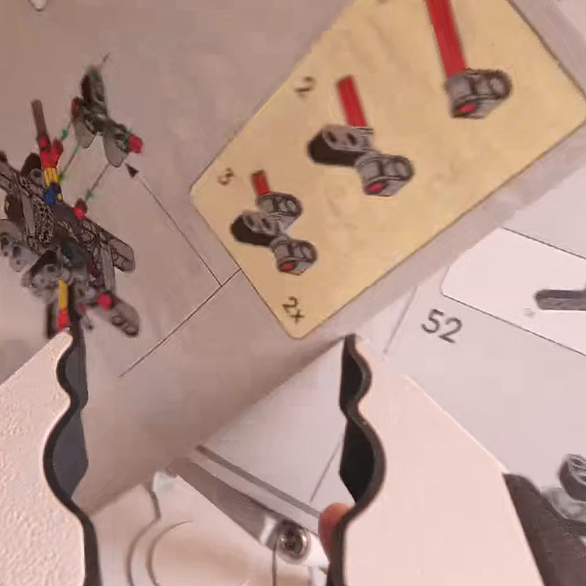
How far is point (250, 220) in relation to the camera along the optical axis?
153mm

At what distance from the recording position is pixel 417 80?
134 millimetres

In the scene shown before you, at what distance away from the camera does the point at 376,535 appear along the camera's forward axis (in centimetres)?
7.7

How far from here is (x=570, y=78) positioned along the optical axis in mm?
125

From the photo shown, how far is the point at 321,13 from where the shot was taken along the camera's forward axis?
0.140 m

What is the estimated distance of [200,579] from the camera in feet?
1.044

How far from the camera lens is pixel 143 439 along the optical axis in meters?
0.168

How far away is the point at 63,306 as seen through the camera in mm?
176

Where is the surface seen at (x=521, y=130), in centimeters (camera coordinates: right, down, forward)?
(4.3, -3.0, 12.9)

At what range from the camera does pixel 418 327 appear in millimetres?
168
